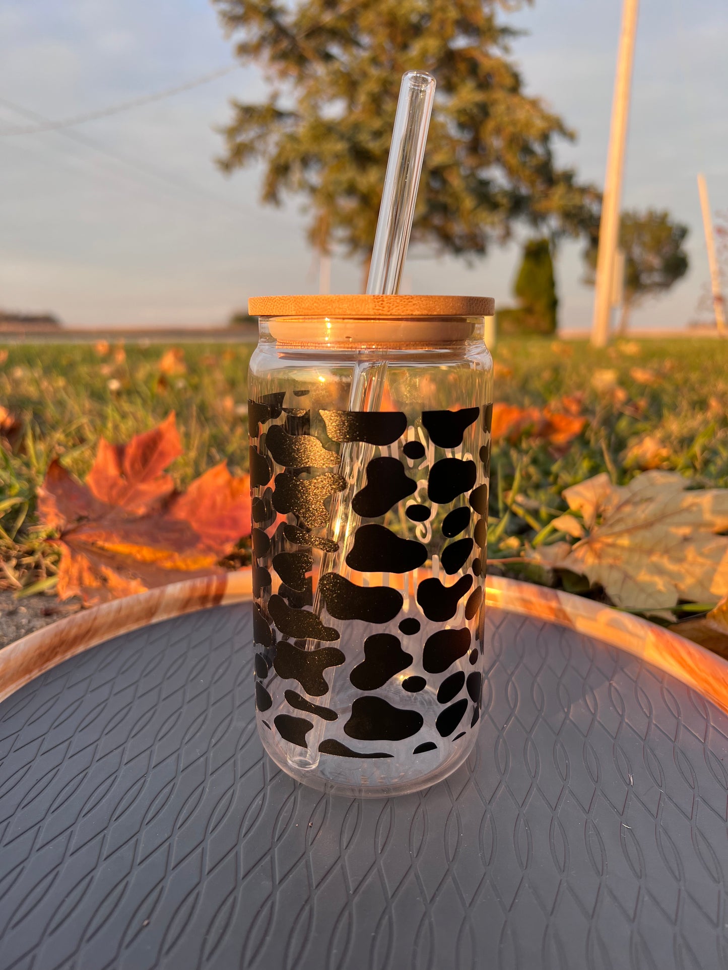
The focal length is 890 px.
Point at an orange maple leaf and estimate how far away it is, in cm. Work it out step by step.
Position in the image: (141, 518)
Endpoints: (46, 524), (250, 501)
Apparent size = sqrt((250 - 46)^2 + (524 - 501)^2) = 205 px
Physical size ≈ 9.7 cm
Depth = focal length * physical size / apparent size = 890 * 9.7 / 205 = 42.1 cm
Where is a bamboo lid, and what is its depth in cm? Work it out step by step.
Position in the image: (372, 305)
Endpoints: (248, 305), (494, 306)
Apparent size = sqrt((494 - 248)^2 + (306 - 305)^2) = 246 px
Physical size ≈ 6.5 cm
Depth = focal length * physical size / apparent size = 890 * 6.5 / 246 = 23.5 cm
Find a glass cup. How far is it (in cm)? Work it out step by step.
Position in the image: (368, 535)
Endpoints: (368, 792), (372, 299)
Apparent size = sqrt((372 - 368)^2 + (792 - 299)^2) = 493 px
Physical size ≈ 14.7 cm
Depth = focal length * physical size / apparent size = 890 * 14.7 / 493 = 26.5 cm
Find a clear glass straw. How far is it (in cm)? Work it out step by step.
Position in the image: (365, 367)
Endpoints: (302, 764), (418, 71)
Apparent size = sqrt((418 - 302)^2 + (764 - 71)^2) = 703 px
Physical size ≈ 21.6 cm
Depth = focal length * physical size / apparent size = 890 * 21.6 / 703 = 27.3 cm
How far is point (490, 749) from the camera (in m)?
0.293
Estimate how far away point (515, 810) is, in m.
0.264
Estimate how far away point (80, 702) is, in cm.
31.9
